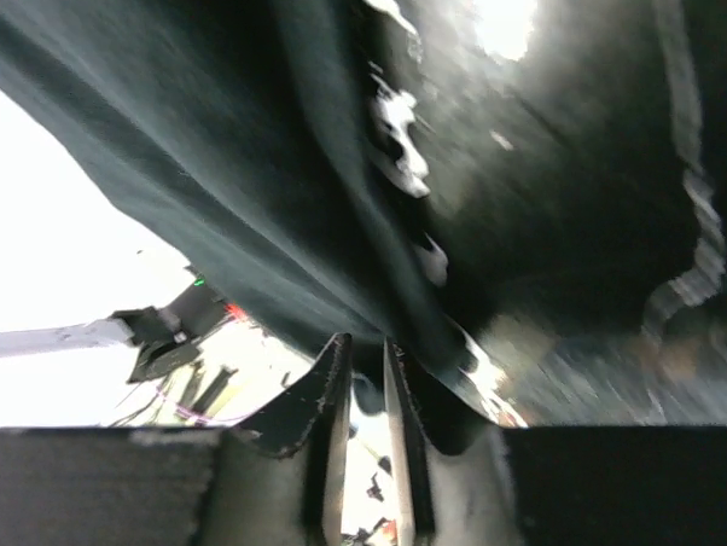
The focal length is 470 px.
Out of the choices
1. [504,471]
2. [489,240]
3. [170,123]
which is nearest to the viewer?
[504,471]

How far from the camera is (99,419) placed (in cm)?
83.6

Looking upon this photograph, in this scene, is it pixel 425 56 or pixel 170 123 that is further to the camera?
pixel 170 123

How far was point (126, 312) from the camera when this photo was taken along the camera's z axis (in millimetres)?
558

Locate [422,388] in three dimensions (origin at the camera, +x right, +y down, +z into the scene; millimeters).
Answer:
(12, 24, 98)

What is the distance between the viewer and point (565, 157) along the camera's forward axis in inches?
2.18

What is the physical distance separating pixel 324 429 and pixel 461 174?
4.7cm

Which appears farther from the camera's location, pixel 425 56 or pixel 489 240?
pixel 489 240

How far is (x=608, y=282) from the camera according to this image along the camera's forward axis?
6.6cm

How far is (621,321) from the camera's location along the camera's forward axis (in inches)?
2.78

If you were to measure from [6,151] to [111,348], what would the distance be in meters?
0.36

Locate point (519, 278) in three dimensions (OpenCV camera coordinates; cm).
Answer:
(2.8, 0.1, 8.2)

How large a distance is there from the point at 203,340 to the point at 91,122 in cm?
46.4

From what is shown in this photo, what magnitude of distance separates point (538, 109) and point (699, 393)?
0.05 metres

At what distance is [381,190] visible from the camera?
9.5 centimetres

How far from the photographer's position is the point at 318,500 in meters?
0.06

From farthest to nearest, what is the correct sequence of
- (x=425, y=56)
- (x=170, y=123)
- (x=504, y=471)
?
(x=170, y=123) → (x=425, y=56) → (x=504, y=471)

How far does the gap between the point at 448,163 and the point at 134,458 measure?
58mm

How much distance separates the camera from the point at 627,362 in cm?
7.7

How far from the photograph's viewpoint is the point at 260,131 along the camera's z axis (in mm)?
92

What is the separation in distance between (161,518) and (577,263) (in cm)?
6.1

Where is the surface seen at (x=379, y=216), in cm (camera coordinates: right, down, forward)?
(0.3, -1.2, 9.9)

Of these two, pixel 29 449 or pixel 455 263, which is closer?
pixel 29 449
